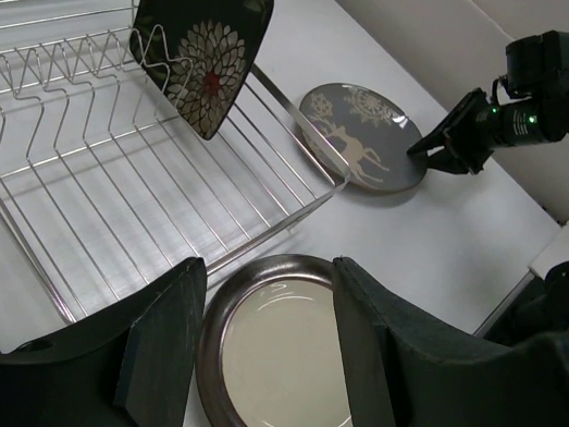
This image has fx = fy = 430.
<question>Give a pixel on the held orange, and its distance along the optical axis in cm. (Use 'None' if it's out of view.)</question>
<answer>None</answer>
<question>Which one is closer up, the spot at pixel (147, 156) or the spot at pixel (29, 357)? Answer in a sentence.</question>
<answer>Between the spot at pixel (147, 156) and the spot at pixel (29, 357), the one that comes first in depth is the spot at pixel (29, 357).</answer>
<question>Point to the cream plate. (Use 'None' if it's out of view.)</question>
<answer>(281, 364)</answer>
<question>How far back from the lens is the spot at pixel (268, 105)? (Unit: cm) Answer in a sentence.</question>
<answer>The camera's distance to the spot at pixel (268, 105) comes out to 62.7 cm.</answer>
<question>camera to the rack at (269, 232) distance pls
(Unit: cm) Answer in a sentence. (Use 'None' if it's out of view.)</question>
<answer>The range from the camera to the rack at (269, 232) is 42.2 cm.</answer>
